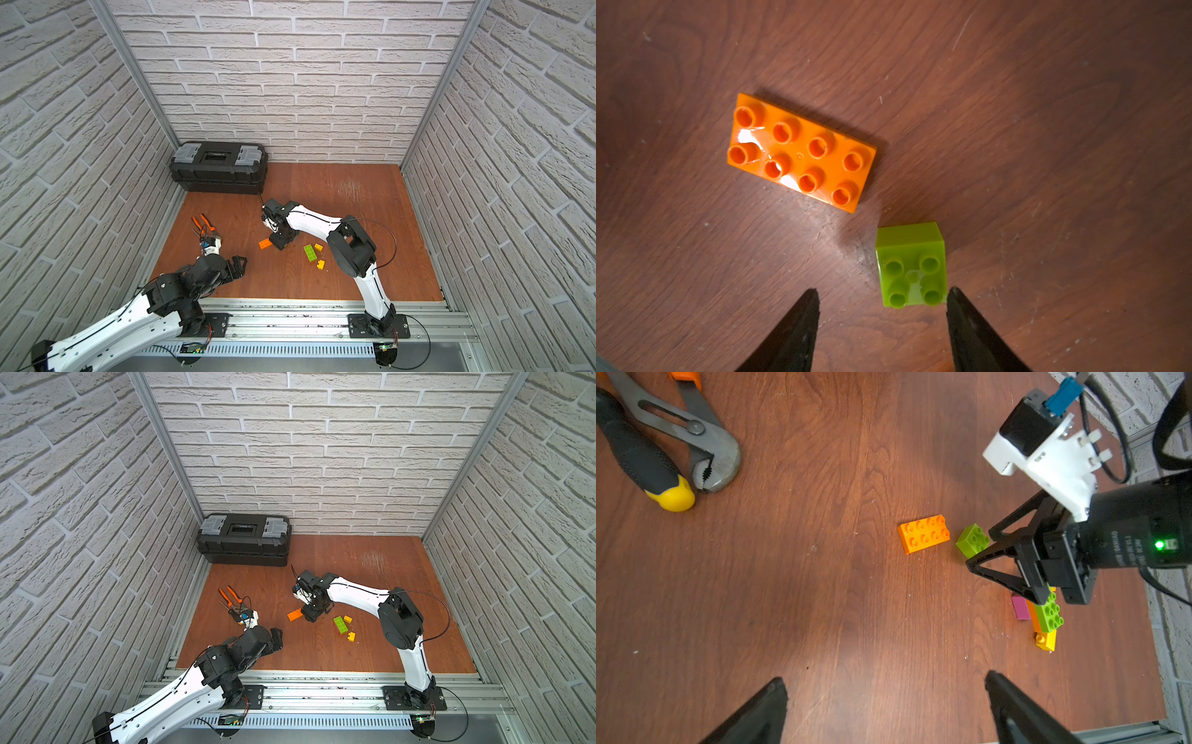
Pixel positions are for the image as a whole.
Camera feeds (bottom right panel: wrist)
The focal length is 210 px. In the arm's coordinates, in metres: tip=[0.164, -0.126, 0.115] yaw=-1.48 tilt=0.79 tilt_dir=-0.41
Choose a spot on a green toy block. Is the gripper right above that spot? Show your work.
Green toy block: pixel (1049, 612)
Where the gripper would land: (836, 644)
Error right in the picture: about 0.283 m
Error up in the picture: about 0.025 m
Picture right, in the arm's axes = (cos(yaw), sin(yaw)) = (cos(-1.48), sin(-1.48)) = (0.091, -0.996)
Picture up, in the arm's axes = (-sin(yaw), cos(yaw)) = (0.996, 0.091)
Move = error right * picture right + error up * picture up = 0.283 * (0.091, -0.996) + 0.025 * (0.996, 0.091) = (0.051, -0.280) m
Goal = tip + move = (0.164, -0.126) + (0.051, -0.280) = (0.215, -0.406) m
Distance to move = sqrt(0.051^2 + (-0.280)^2) = 0.285 m
Lined up (within 0.02 m)? 0.285 >= 0.02, so no
